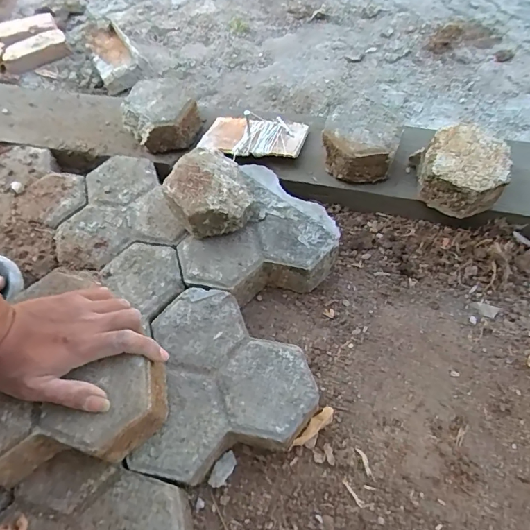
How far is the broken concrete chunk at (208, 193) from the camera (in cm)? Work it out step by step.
Edges: (192, 149), (233, 232)
Actual size ~ 11.5 cm
Size in the image = sqrt((233 - 192)**2 + (232 - 149)**2) = 93 px
Focal length ~ 420 px
Depth = focal length * actual size / size in the image = 420 * 11.5 / 93 = 51.9 cm
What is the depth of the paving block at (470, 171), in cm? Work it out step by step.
Edges: (416, 171), (511, 171)
Actual size ~ 12.1 cm
Size in the image = 511 - 416 = 95 px
Depth = focal length * actual size / size in the image = 420 * 12.1 / 95 = 53.5 cm
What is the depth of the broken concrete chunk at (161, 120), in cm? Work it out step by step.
Edges: (122, 119), (201, 119)
Actual size ~ 11.8 cm
Size in the image = 201 - 122 = 79 px
Depth = focal length * actual size / size in the image = 420 * 11.8 / 79 = 62.7 cm
